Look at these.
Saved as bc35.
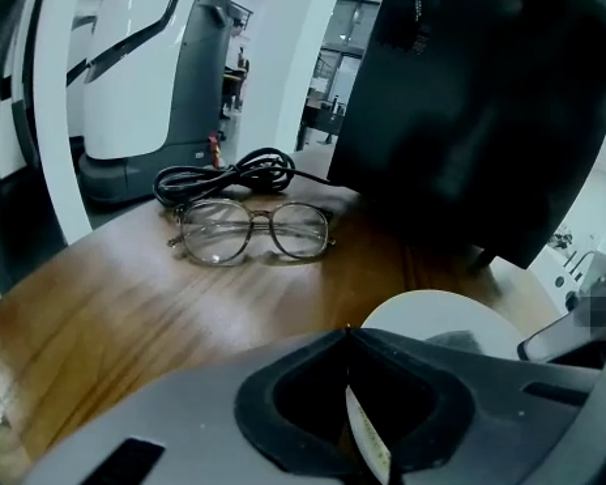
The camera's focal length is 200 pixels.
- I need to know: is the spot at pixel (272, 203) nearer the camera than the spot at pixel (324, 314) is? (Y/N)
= N
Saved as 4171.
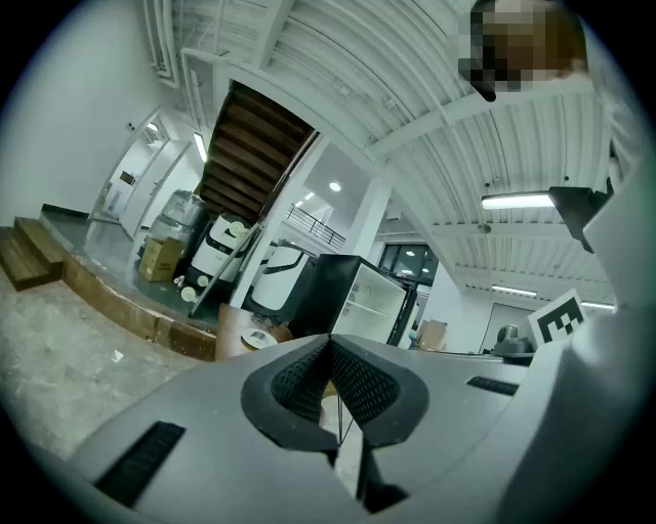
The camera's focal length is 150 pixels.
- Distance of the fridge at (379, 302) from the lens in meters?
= 1.101
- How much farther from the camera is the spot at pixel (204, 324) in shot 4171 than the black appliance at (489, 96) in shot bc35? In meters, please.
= 1.319
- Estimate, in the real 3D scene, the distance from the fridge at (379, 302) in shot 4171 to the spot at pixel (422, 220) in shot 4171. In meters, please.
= 3.183
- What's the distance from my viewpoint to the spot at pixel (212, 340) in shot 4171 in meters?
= 1.354
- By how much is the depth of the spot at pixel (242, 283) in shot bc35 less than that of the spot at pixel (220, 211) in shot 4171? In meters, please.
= 3.077
